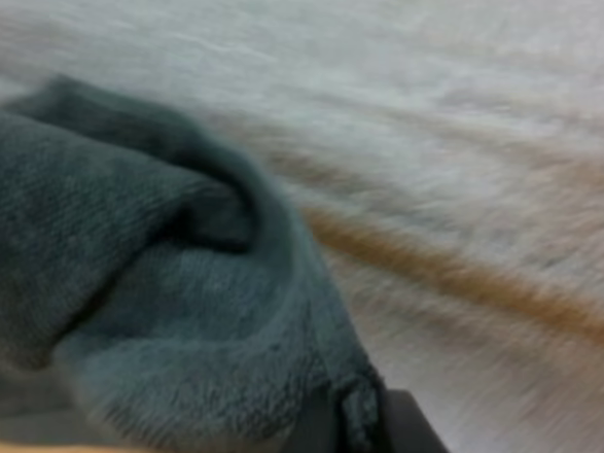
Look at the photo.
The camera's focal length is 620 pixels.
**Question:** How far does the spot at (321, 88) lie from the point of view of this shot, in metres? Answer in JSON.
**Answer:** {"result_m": 0.347}

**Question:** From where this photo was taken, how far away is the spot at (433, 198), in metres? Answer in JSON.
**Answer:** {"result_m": 0.328}

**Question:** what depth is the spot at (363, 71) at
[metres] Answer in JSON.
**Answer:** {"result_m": 0.344}

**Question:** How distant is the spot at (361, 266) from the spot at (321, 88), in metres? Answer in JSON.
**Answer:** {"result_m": 0.101}

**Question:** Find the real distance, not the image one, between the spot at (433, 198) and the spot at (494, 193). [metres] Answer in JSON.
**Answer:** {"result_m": 0.031}

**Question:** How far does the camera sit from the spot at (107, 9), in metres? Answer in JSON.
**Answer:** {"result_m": 0.373}

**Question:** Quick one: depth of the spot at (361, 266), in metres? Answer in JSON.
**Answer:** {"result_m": 0.336}

